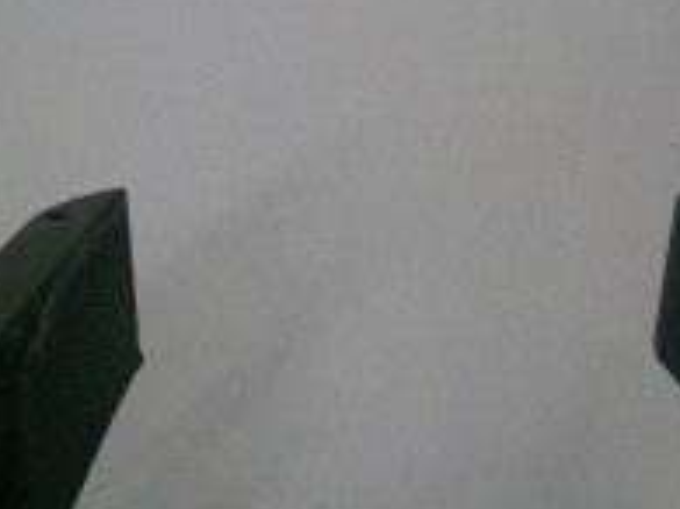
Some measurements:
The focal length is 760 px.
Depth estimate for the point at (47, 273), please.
~77 mm.
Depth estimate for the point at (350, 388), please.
~174 mm.
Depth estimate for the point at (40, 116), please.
~180 mm.
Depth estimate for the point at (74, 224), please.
~88 mm.
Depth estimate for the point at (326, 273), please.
~184 mm.
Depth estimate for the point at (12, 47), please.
~185 mm.
